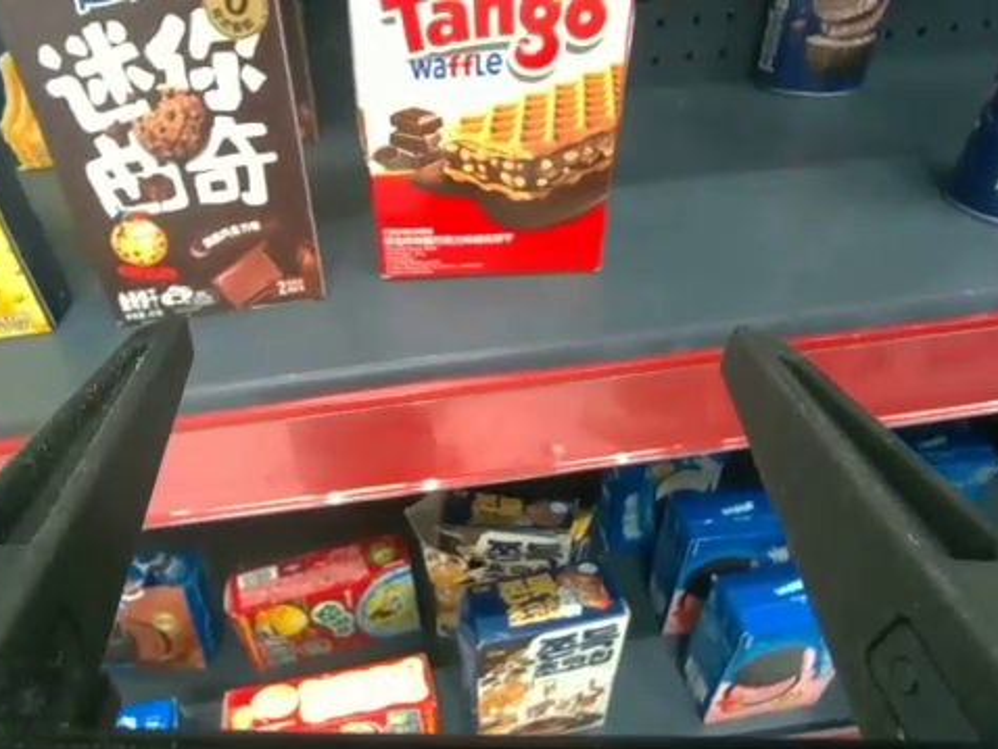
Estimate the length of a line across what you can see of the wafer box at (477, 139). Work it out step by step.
Actual span ≈ 9.8 cm
Endpoints: (362, 139), (616, 139)
Apparent span = 616 - 362 = 254 px
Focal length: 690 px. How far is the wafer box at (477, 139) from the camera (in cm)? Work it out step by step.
Distance from the camera = focal length * actual span / apparent span = 690 * 9.8 / 254 = 26.6 cm
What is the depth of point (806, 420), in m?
0.096
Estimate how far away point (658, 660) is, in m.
0.596
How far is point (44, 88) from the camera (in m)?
0.230
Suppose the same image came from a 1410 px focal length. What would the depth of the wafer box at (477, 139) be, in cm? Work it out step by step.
Distance from the camera = focal length * actual span / apparent span = 1410 * 9.8 / 254 = 54.4 cm
